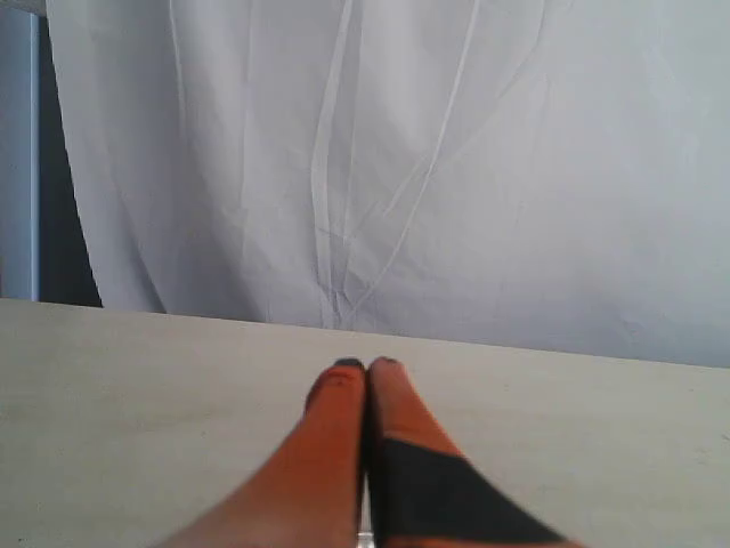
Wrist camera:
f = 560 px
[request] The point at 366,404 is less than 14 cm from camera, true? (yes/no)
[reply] yes
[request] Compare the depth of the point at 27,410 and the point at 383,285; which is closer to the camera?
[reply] the point at 27,410
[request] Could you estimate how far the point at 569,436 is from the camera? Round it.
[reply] approx. 42 cm
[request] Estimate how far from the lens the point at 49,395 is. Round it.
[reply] approx. 40 cm
